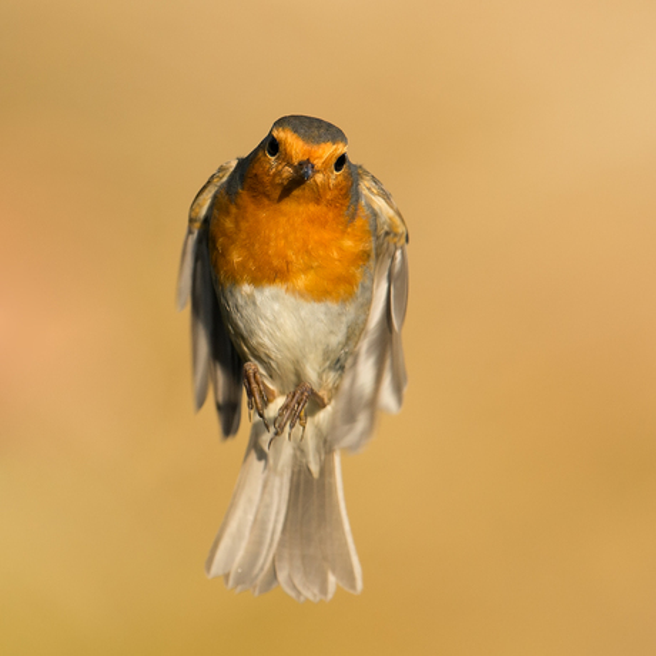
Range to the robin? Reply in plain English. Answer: Its depth is about 28.2 cm.
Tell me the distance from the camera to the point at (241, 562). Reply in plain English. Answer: About 30.5 cm from the camera.
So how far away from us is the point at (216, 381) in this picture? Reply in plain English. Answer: I'd say 31.4 cm.
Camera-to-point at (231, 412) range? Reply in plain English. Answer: Depth: 31.7 cm.
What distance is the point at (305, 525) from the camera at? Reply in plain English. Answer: Around 31.5 cm.
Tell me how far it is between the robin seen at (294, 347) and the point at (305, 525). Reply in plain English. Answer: 6.2 cm
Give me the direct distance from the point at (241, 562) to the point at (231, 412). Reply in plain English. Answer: That's roughly 4.3 cm.
